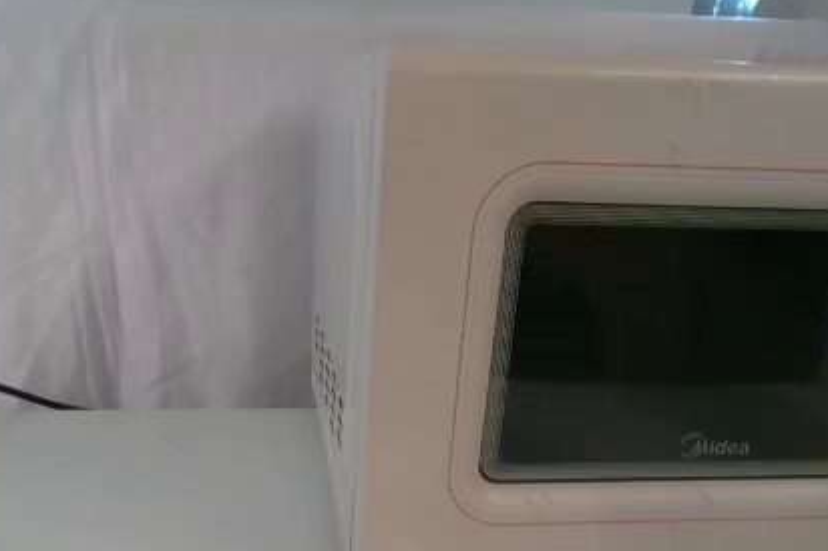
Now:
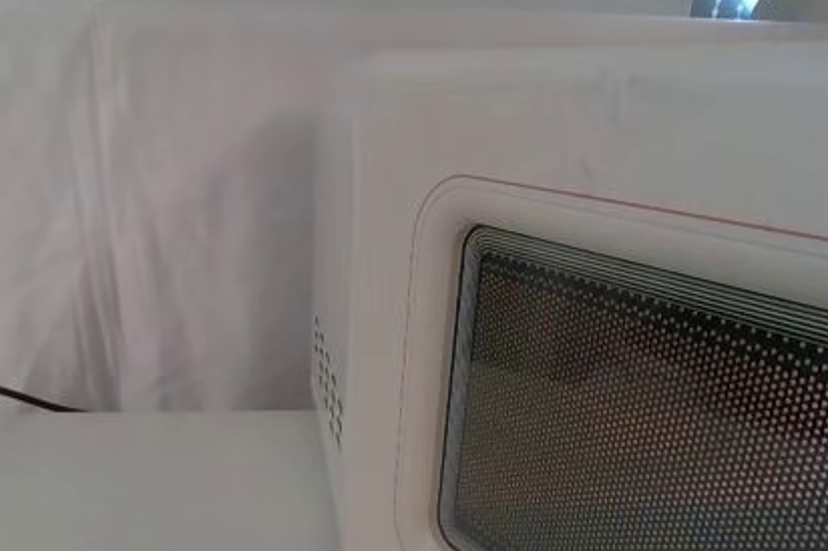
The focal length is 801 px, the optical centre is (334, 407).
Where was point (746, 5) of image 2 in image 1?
[747, 1]
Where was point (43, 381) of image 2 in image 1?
[42, 378]
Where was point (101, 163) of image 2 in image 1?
[101, 161]
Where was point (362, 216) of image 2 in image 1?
[364, 211]
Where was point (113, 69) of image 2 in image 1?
[113, 66]
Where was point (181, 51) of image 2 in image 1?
[182, 48]
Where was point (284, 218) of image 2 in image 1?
[284, 215]
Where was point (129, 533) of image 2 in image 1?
[130, 531]
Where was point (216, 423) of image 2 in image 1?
[216, 421]
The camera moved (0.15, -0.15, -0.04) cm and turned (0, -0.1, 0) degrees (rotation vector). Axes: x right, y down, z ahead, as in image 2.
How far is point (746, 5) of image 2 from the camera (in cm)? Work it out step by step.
Same point in image 1: (747, 1)
Lens distortion: small
Without the rotation = (747, 1) rotated by (0, 0.1, 0) degrees = (749, 1)
Parallax in y = 1 − 5 = -4 px, too small to triangulate
Depth by eye ≈ 84.4 cm
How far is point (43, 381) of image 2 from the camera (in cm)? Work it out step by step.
Same point in image 1: (42, 378)
Lens distortion: small
Without the rotation = (42, 378) rotated by (0, 0.1, 0) degrees = (44, 378)
Parallax in y = 378 − 381 = -3 px, too small to triangulate
Depth by eye ≈ 66.8 cm
